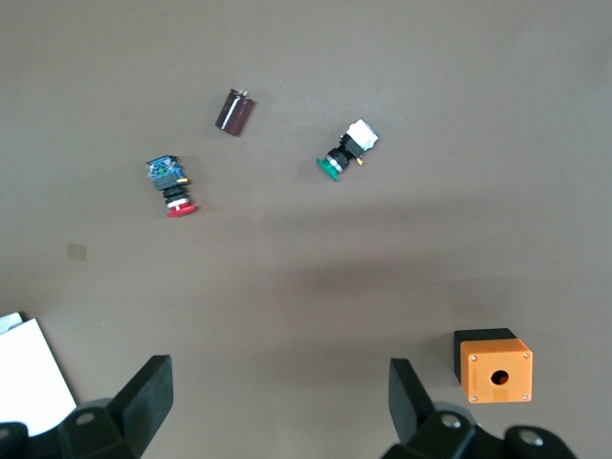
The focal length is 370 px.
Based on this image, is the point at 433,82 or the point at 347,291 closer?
the point at 433,82

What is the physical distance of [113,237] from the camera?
53.6cm

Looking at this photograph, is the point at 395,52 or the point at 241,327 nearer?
the point at 395,52

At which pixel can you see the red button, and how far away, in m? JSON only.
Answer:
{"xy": [172, 186], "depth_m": 0.490}

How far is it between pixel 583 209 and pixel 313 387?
44.4 centimetres

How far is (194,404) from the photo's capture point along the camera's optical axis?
58.1 centimetres

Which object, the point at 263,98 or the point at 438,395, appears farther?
the point at 438,395

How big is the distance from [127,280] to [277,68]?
37.1 cm

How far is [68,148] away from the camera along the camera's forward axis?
515mm

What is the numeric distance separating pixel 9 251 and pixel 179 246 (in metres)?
0.27

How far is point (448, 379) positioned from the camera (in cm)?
53.4

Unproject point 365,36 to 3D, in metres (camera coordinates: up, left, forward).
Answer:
(0.239, -0.070, 0.452)

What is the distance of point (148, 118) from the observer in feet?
1.63

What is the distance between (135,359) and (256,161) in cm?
36.5

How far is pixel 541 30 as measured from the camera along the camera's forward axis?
43.4 centimetres

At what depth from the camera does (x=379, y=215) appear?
0.49 m

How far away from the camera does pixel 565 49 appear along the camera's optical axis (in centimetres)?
43.6

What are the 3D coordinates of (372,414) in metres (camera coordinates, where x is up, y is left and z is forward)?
(-0.278, -0.097, 0.557)
